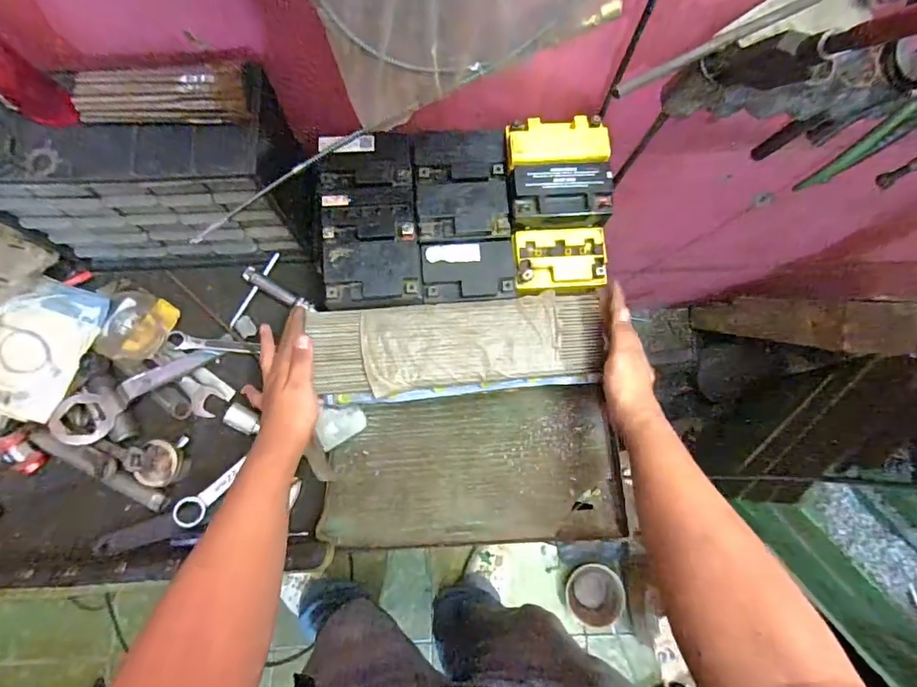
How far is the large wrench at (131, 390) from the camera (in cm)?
58.8
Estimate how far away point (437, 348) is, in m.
0.55
